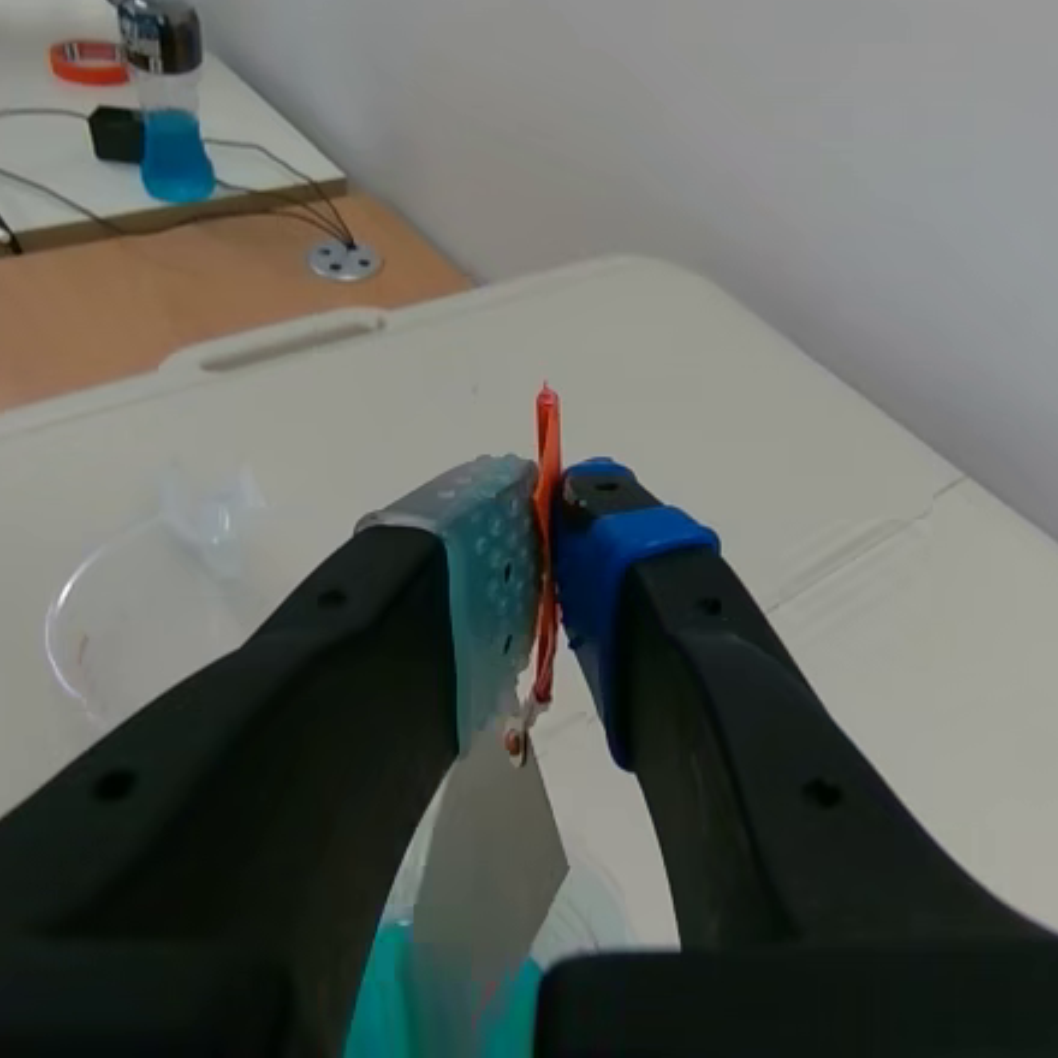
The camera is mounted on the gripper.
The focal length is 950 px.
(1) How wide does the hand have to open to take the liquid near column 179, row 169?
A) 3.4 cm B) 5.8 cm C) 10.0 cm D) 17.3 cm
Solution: B)
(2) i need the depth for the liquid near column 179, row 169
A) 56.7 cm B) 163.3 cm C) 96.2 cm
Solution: C)
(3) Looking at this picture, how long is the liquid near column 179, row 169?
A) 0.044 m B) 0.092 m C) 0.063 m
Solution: B)
